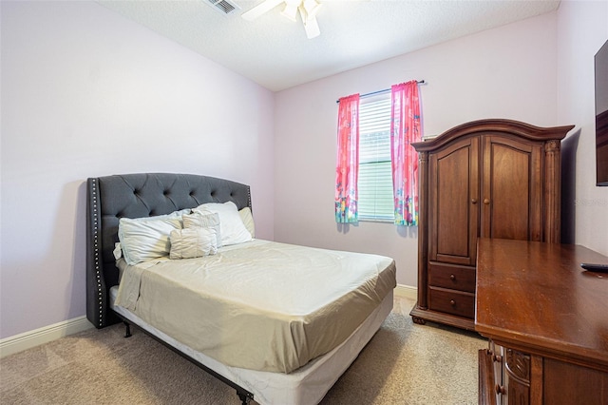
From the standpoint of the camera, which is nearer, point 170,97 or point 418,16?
point 418,16

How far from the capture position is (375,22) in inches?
92.5

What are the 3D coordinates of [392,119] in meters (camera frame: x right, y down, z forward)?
(0.97, -0.91, 2.89)

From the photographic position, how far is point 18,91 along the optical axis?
1825 millimetres

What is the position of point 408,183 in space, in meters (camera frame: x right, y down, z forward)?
(1.10, -0.21, 2.80)

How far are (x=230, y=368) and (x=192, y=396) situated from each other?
38cm

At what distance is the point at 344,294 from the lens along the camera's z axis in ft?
4.51

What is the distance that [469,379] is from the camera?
1528 millimetres

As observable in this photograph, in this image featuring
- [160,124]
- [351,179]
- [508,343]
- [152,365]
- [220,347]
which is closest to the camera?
[508,343]

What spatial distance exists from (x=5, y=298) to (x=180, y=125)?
189cm

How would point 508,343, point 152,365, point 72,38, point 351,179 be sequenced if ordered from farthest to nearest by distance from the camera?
point 351,179, point 72,38, point 152,365, point 508,343

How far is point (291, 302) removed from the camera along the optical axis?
1204 mm

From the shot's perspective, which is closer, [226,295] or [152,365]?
[226,295]

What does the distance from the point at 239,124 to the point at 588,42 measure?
10.2 ft

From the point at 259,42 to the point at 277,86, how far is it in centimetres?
105

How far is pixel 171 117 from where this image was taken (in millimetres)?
2695

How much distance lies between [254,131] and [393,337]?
2905 mm

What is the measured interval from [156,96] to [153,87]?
79 millimetres

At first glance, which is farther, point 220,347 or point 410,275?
point 410,275

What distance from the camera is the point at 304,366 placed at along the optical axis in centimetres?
113

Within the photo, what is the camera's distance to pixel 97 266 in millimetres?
2039

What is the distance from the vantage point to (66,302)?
2043 mm

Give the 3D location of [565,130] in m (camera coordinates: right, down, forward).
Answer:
(1.72, -0.47, 1.74)
